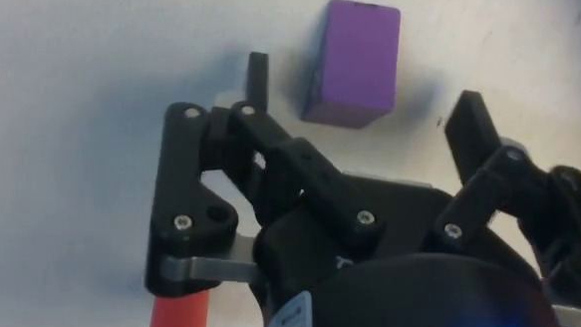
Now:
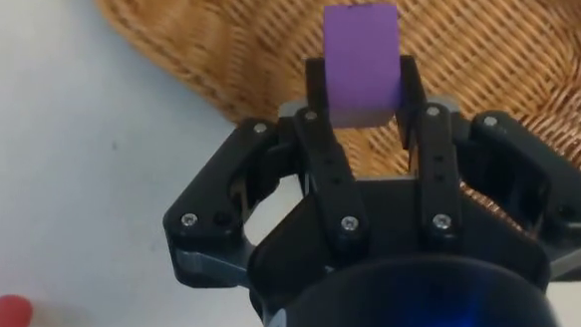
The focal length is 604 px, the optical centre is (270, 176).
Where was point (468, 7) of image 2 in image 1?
out of view
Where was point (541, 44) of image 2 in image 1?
out of view
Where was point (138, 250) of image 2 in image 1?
hidden
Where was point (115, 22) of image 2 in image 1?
out of view
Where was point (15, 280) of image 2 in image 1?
hidden
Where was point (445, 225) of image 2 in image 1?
moved
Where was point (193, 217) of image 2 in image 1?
moved
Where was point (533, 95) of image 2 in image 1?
out of view
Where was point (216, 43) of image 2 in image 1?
out of view
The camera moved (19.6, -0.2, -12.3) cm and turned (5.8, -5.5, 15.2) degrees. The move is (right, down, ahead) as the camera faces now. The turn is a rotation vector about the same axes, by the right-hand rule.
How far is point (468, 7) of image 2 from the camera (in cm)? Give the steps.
Same point in image 1: out of view, so can't triangulate
Depth by eye: about 35.5 cm
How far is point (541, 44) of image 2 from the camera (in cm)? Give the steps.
Same point in image 1: out of view, so can't triangulate
Depth by eye: about 37.4 cm
